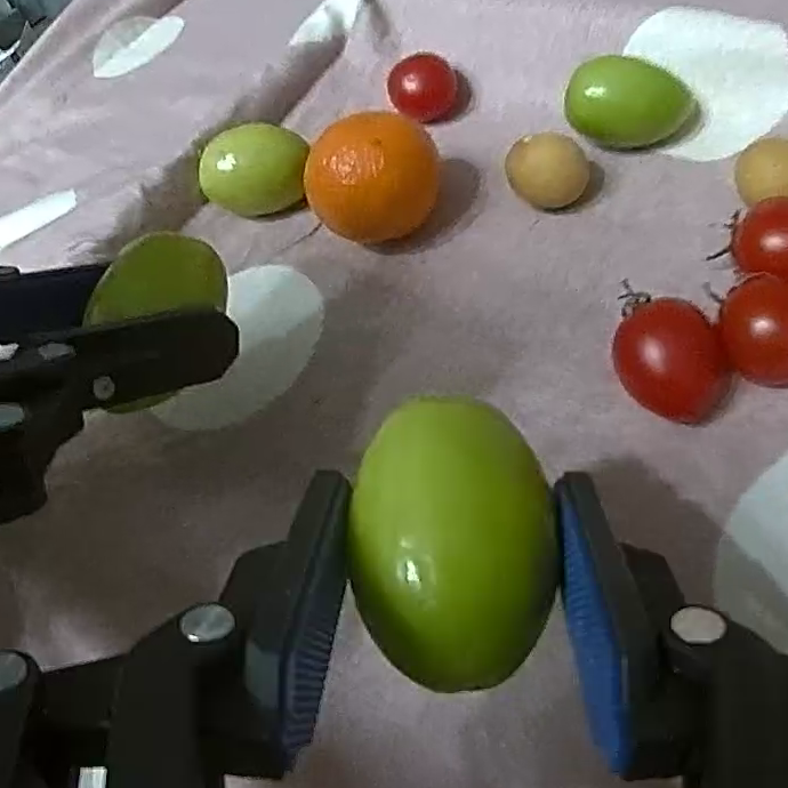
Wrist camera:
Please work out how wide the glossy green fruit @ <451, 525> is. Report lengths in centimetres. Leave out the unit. 3.2
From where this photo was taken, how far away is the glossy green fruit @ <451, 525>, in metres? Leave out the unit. 0.099
